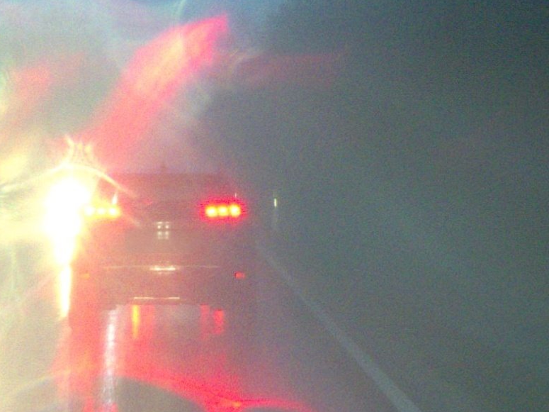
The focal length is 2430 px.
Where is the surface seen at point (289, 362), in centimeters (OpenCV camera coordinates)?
(13, 136, 2138)

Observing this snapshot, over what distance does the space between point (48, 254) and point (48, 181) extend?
65 centimetres

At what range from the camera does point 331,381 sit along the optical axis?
21.3 m

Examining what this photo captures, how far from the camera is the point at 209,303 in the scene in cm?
2132

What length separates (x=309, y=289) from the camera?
21527 mm

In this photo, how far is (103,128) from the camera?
21422 mm

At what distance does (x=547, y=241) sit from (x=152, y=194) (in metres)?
10.2

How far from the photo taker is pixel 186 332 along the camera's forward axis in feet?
69.8

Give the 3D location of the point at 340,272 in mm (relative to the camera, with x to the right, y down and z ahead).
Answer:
(576, 580, 21357)

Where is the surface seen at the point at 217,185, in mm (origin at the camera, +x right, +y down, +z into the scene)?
(-504, -178, 21352)

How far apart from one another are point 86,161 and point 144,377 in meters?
1.95

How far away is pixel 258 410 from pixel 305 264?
4.40 feet

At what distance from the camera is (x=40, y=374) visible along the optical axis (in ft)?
69.1

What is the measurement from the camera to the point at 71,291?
21257 mm

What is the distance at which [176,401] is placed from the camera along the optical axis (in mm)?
21299

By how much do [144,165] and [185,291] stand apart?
3.83ft

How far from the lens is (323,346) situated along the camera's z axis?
21149 millimetres

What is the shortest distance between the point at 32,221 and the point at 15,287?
0.60 meters
